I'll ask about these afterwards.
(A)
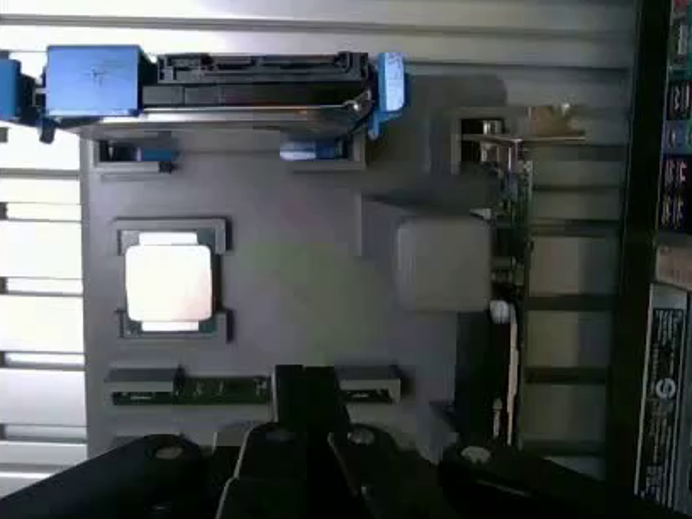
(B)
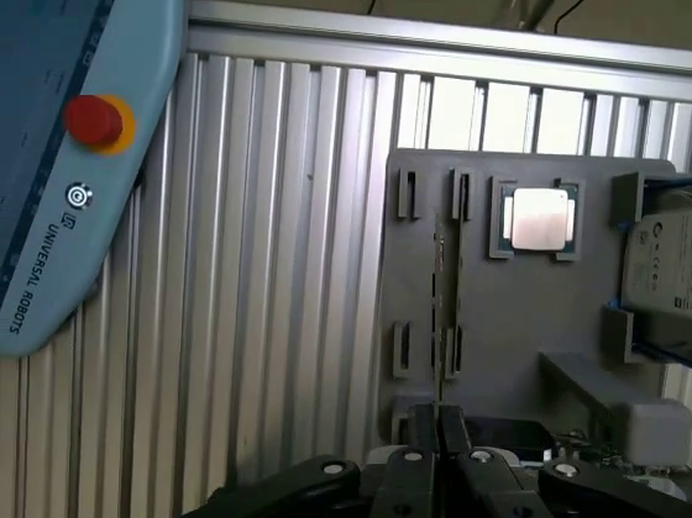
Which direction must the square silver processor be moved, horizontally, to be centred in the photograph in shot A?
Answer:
right
